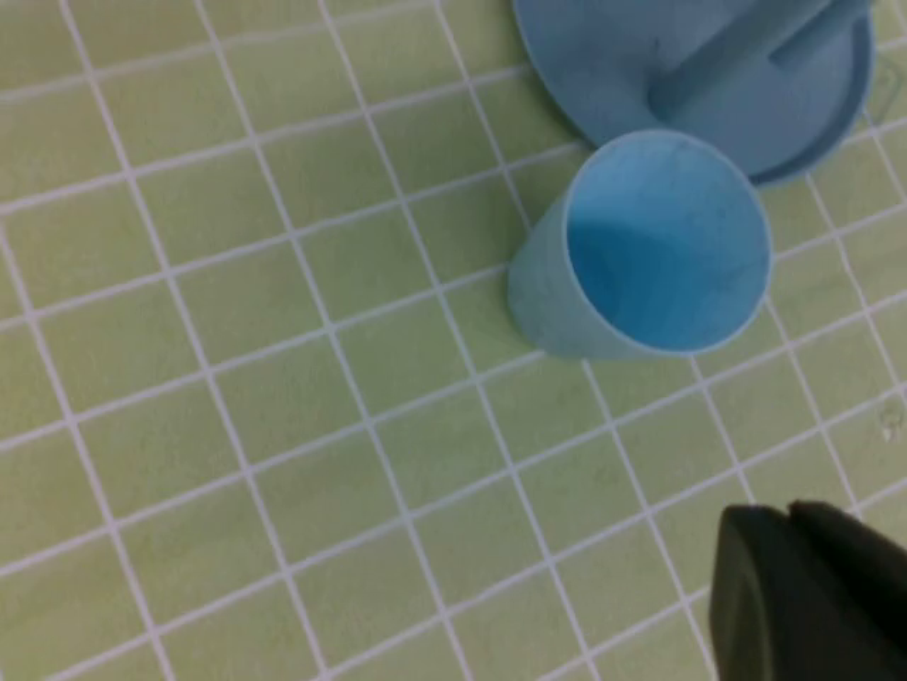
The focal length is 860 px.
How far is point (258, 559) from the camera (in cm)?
32.1
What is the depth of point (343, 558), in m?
0.329
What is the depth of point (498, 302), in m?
0.364
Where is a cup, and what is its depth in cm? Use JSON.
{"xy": [644, 247], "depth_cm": 35.5}
